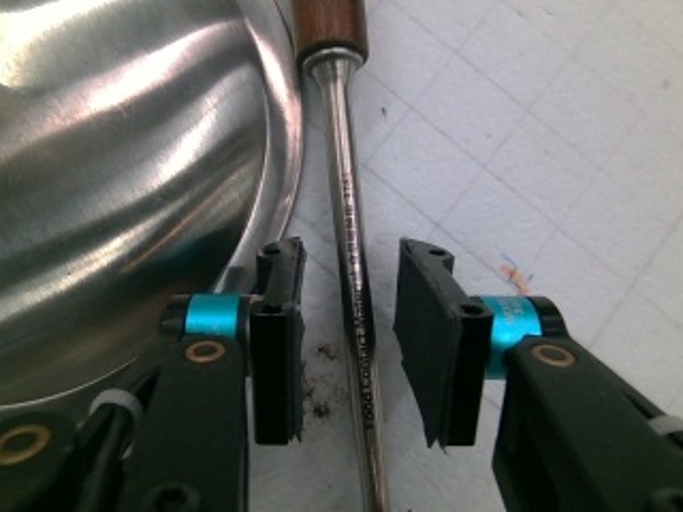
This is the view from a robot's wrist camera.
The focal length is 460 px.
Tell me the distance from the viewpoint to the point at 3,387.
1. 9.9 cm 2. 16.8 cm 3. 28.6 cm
1

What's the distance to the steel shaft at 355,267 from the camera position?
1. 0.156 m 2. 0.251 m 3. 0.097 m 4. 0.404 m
3

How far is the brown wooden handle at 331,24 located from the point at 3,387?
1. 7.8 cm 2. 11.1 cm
2

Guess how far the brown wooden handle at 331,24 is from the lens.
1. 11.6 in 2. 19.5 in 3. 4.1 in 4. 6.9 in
3

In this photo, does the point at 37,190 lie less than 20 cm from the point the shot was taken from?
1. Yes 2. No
1

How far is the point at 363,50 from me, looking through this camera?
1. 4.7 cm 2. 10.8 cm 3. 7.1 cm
2

